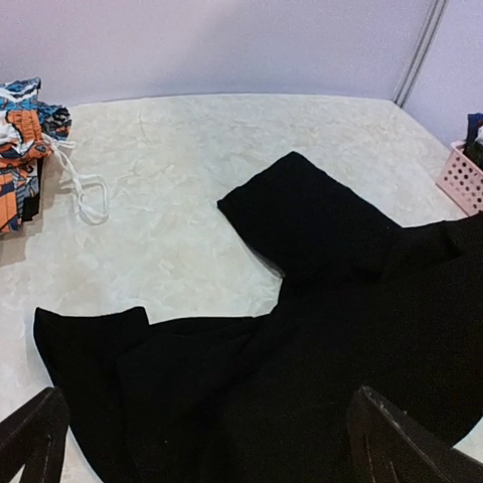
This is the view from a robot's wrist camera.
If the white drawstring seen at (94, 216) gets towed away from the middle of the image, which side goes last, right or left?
right

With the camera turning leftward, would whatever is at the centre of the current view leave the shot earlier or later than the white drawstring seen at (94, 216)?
earlier

